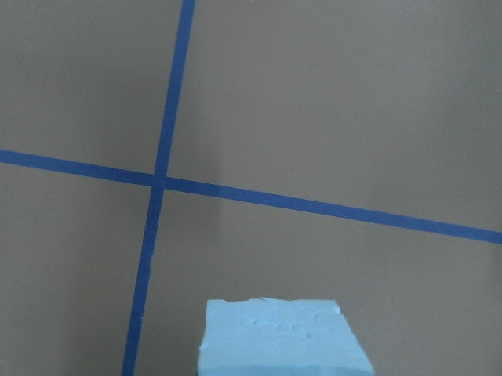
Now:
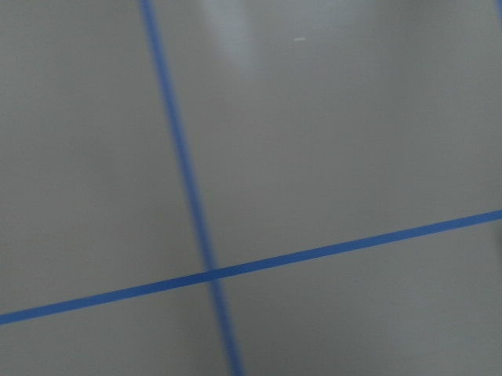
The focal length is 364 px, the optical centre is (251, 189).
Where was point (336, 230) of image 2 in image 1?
[291, 180]
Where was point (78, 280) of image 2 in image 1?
out of view
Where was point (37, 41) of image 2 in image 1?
out of view
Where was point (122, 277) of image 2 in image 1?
[0, 133]
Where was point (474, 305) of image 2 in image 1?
[425, 337]
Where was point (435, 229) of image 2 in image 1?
[415, 226]
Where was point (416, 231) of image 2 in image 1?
[390, 220]
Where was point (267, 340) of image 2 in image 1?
[153, 281]
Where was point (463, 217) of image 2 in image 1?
[456, 226]
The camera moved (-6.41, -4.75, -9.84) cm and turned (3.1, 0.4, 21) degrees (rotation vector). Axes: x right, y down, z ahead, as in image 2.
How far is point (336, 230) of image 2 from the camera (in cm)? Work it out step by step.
Match in image 1: (291, 180)
Lens distortion: small
With the camera's turn undone = (291, 180) rotated by (-3.1, -0.4, -21) degrees = (286, 186)
Shift in x = 286 - 336 = -50 px
Pixels from centre = 286 - 251 = 35 px
Depth = (focal length * move right - pixels from centre * move ahead) / shift = (364 * (-6.41) - 35 * (-9.84)) / (-50) = (-2333.24 - (-344.4)) / (-50) = -1988.84 / (-50) = 39.8 cm
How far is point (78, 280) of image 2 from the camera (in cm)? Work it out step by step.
Match in image 1: out of view, so can't triangulate
Depth ~ 37.9 cm
